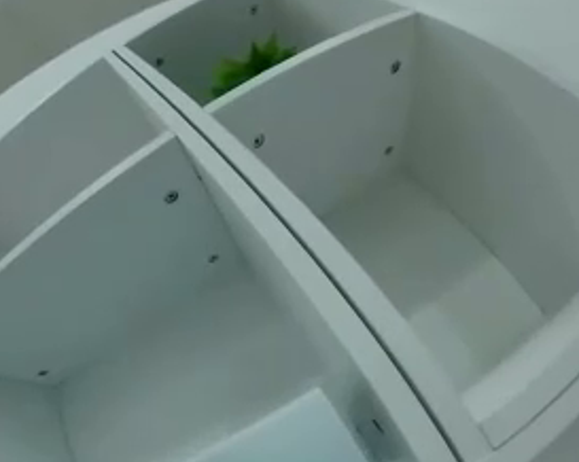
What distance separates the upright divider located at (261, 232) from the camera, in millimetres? 202 mm
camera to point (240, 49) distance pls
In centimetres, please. 55.9 cm
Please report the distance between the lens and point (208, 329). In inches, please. 16.1 in
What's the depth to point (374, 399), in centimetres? 15.3 cm
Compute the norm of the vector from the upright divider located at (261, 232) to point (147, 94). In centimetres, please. 24.1 cm
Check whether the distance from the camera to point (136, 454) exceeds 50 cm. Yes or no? no
